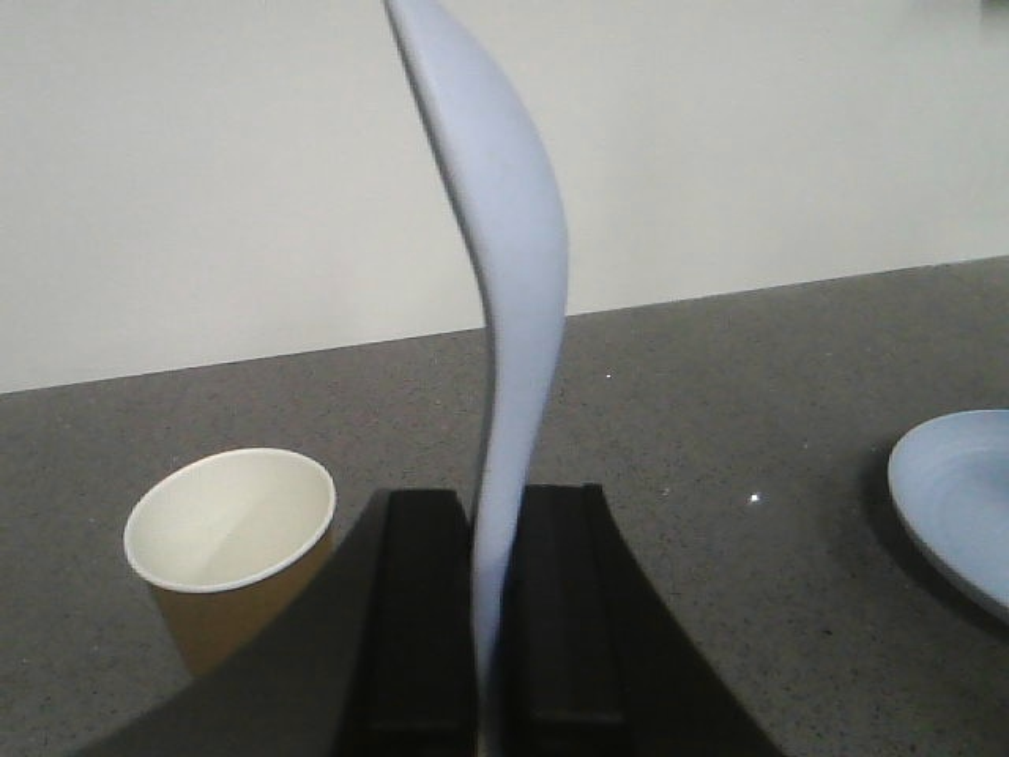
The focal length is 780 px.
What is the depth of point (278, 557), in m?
0.39
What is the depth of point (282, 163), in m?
0.65
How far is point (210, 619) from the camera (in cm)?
31.1
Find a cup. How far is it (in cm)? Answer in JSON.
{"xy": [229, 536], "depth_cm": 38.8}
